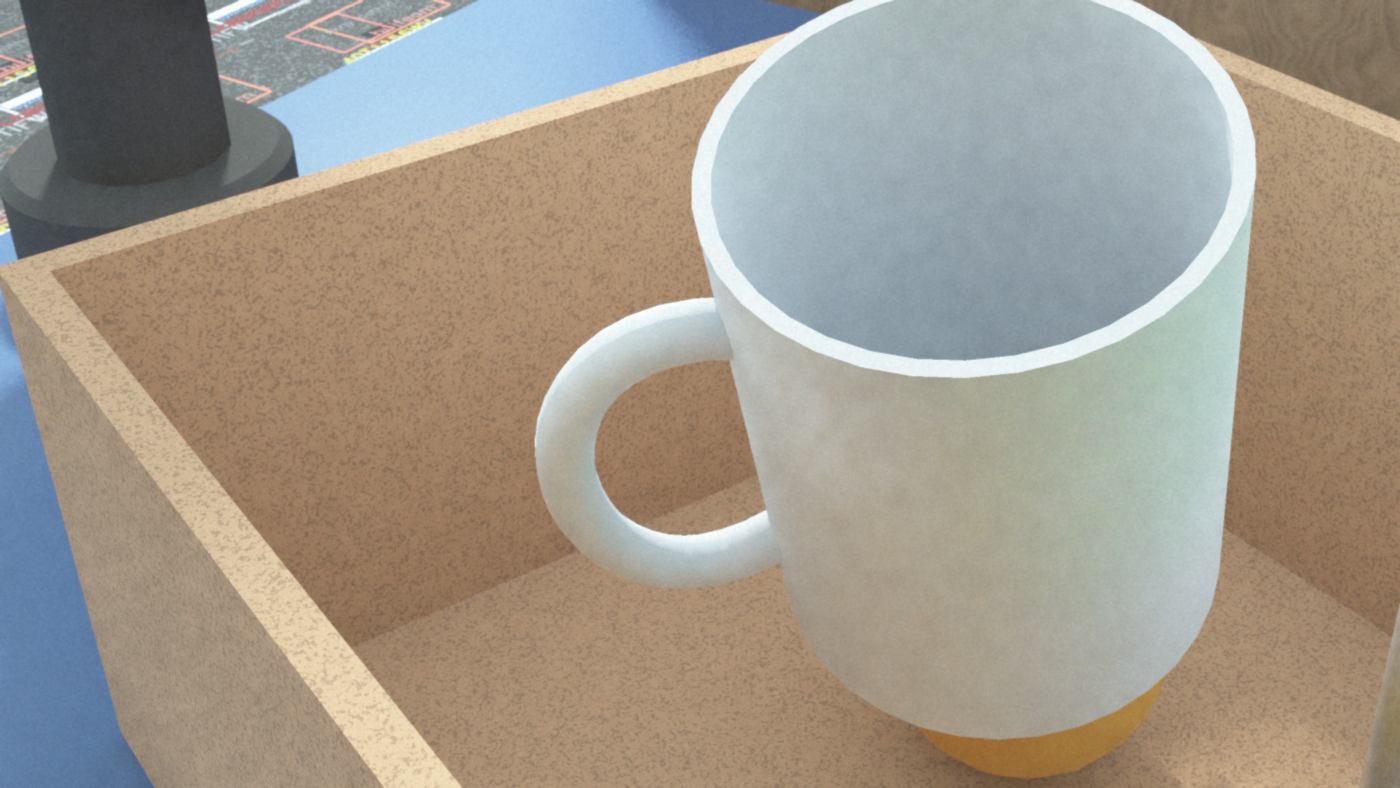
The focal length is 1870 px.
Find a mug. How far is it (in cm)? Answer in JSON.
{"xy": [959, 245], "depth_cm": 35.8}
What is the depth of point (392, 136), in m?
0.683
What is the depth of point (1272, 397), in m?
0.438
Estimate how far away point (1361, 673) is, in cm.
42.1
